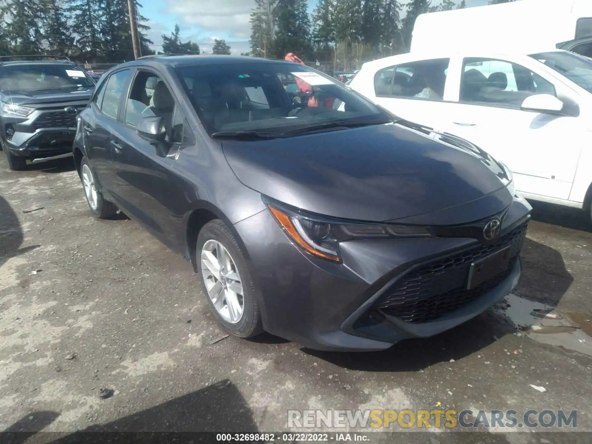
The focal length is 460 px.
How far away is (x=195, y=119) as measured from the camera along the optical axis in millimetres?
2938

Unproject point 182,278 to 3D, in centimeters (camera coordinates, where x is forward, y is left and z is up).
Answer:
(372, 92, -46)

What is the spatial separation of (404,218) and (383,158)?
547 mm

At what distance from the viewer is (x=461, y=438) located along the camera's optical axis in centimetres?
209

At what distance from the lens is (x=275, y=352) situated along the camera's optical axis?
272 centimetres

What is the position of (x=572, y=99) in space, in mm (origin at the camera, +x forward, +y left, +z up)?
(4113, -2475, 1099)

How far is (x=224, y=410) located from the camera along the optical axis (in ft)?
7.55

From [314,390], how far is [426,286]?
806 millimetres

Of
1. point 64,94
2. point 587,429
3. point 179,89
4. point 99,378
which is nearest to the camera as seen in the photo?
point 587,429

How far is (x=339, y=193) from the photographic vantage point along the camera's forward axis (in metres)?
2.27

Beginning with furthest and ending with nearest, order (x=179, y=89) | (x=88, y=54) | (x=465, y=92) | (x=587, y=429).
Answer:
(x=88, y=54), (x=465, y=92), (x=179, y=89), (x=587, y=429)

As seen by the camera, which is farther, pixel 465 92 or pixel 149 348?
pixel 465 92

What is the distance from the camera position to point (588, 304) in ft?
10.3

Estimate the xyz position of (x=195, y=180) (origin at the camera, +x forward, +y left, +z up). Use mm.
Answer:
(2764, 608, 248)

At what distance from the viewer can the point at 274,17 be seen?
58500 millimetres

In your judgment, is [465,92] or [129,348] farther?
[465,92]

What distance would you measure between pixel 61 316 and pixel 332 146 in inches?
87.8

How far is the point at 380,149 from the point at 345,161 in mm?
322

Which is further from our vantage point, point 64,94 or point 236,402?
point 64,94

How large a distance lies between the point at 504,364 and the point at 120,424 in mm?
2047

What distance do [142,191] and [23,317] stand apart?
3.96 feet

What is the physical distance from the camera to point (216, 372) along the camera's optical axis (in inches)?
102

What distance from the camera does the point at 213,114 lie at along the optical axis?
9.90 feet
